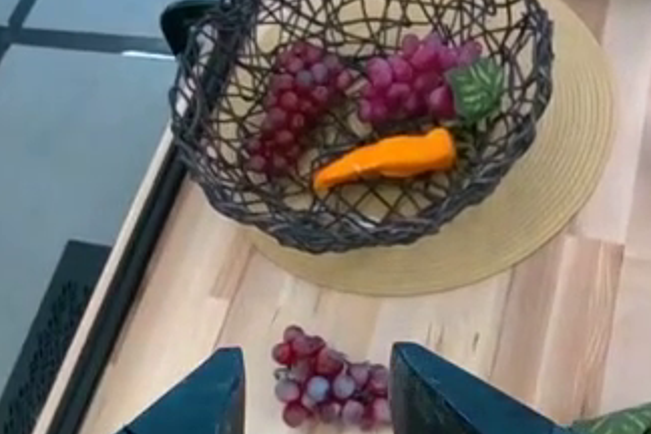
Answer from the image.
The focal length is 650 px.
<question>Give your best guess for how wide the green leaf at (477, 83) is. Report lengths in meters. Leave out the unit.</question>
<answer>0.044</answer>
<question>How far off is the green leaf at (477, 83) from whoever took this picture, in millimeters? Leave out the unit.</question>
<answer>554</answer>
